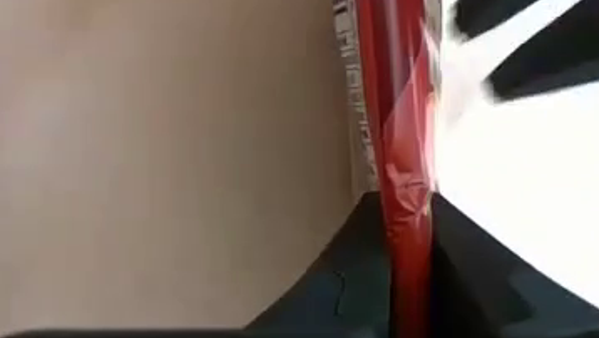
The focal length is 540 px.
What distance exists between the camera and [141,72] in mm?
109

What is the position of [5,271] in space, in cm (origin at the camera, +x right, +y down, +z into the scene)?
(-4.8, 1.7, 9.5)

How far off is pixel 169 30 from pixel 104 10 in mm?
14

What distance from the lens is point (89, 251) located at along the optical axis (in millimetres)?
105

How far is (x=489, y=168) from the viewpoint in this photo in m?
0.217

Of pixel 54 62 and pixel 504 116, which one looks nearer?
pixel 54 62

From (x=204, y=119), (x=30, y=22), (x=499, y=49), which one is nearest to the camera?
(x=30, y=22)

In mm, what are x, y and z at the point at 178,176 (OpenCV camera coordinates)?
(-25, 1, 116)

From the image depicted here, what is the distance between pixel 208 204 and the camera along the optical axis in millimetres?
122

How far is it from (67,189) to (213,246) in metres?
0.035

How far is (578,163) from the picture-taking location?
0.296 metres

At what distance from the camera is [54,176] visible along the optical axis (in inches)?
3.91

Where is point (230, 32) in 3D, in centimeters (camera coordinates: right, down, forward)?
(-1.6, -3.1, 12.3)

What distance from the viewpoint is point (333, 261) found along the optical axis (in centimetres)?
7.5

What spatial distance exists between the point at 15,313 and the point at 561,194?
26.1 centimetres

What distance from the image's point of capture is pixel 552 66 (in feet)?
0.501

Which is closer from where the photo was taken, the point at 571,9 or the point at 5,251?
the point at 5,251

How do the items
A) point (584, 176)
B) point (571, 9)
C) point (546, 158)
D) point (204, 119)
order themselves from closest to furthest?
point (204, 119) < point (571, 9) < point (546, 158) < point (584, 176)

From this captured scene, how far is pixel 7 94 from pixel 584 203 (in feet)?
1.012

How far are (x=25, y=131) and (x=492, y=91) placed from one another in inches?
5.08

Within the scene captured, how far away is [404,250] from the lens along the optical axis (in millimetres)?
81

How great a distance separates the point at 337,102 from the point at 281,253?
0.142ft

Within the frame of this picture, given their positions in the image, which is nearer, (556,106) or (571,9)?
(571,9)
